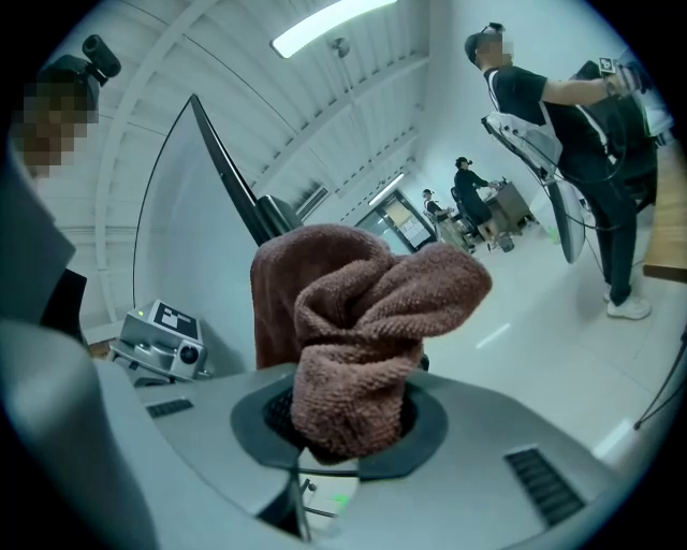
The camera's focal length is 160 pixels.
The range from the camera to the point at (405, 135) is 2.777 meters.
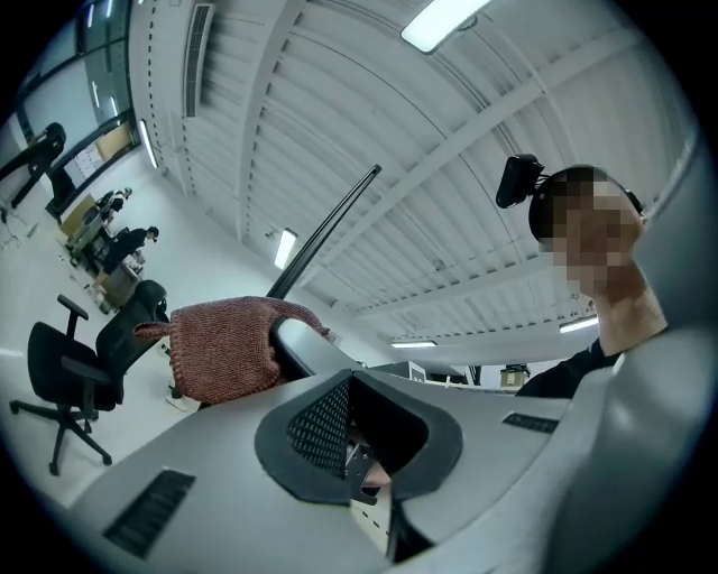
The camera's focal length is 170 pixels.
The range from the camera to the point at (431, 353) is 3.950 meters.
